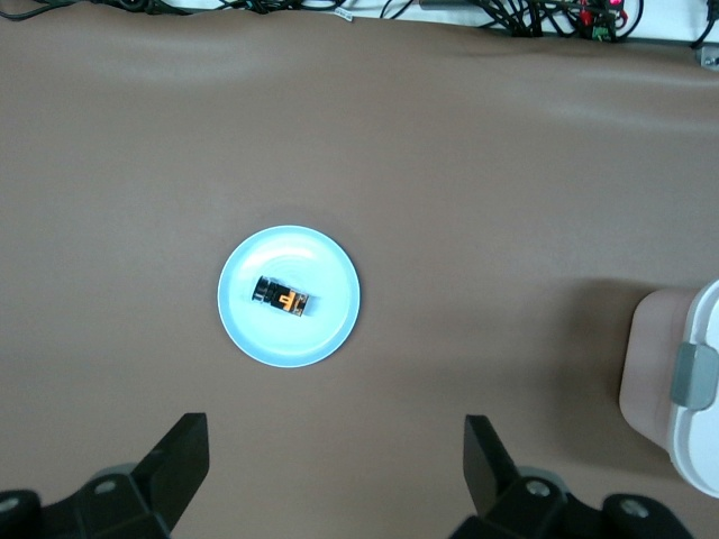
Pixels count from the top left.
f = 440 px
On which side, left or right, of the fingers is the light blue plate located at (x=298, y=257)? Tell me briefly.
Left, that's it.
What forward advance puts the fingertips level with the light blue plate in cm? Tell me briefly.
Around 42.4 cm forward.
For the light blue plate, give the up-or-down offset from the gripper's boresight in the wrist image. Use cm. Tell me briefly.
Offset is 4.7 cm up.
